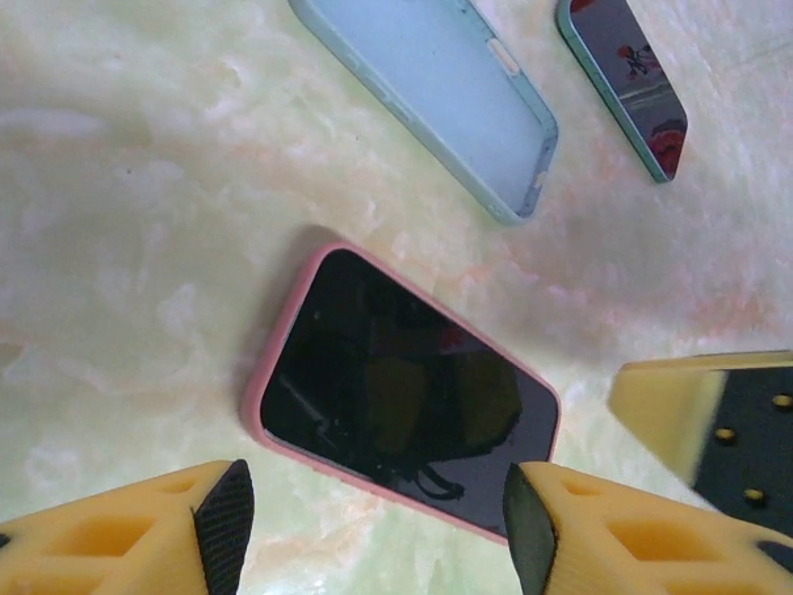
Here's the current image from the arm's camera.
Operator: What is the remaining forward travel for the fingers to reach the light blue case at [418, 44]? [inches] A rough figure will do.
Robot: The light blue case at [418, 44] is 7 in ahead.
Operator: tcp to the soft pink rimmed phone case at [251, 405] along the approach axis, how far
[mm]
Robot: Close to 52 mm.
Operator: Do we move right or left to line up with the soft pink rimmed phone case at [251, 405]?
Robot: The soft pink rimmed phone case at [251, 405]? left.
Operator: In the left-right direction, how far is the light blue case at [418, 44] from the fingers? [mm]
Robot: About 15 mm right.
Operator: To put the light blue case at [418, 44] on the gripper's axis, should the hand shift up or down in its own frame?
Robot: To aim directly at the light blue case at [418, 44], the end effector must shift, in its own frame, up.
